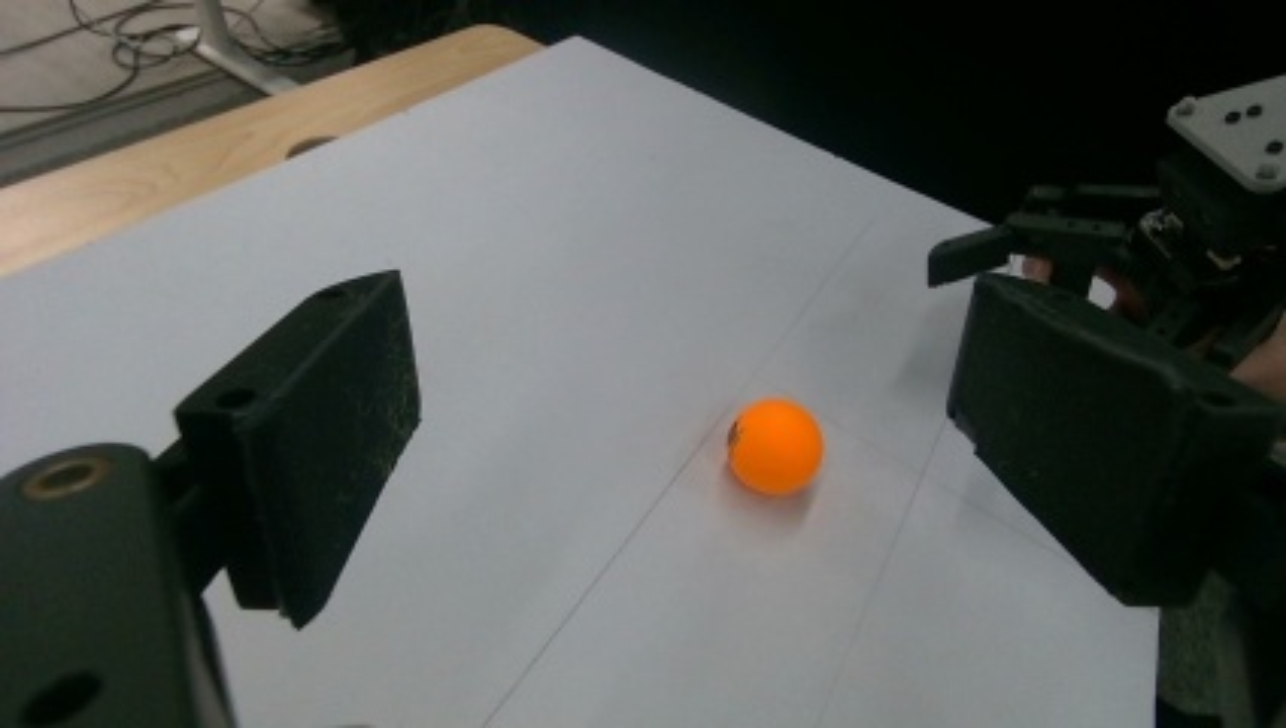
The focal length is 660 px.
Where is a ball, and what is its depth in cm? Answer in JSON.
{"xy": [774, 447], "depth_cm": 26.3}
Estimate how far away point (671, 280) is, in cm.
37.5
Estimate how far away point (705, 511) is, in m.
0.28
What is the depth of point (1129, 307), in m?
0.32
